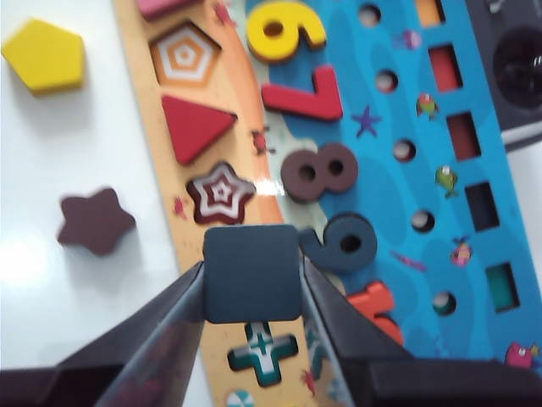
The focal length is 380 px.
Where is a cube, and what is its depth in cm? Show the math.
Pixel: (251, 273)
Edges: (250, 225), (253, 323)
Apparent size = sqrt((253 - 250)^2 + (323 - 225)^2) = 98 px
Real size ≈ 3.1 cm
Distance = focal length * real size / apparent size = 380 * 3.1 / 98 = 12.0 cm
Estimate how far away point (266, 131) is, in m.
0.196
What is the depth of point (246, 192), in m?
0.198
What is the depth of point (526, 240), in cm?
20.3
